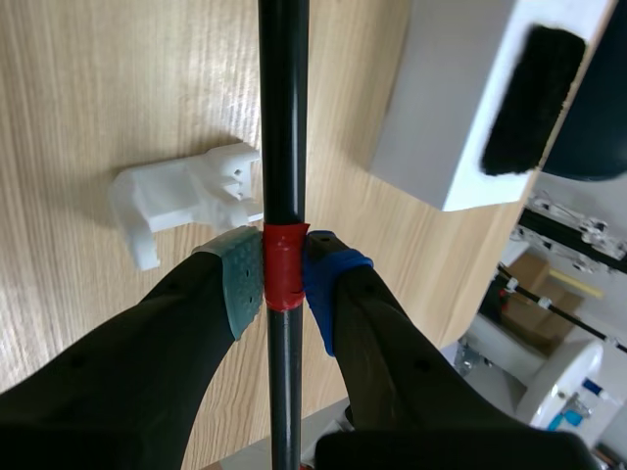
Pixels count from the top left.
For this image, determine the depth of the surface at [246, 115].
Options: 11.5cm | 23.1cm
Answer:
23.1cm
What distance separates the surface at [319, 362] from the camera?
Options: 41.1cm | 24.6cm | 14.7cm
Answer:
41.1cm
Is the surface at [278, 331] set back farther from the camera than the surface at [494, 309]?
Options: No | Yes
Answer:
No
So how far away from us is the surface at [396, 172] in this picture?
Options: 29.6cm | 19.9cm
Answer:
29.6cm
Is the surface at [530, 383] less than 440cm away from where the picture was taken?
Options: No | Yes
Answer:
Yes
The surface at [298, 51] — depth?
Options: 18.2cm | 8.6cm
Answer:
8.6cm
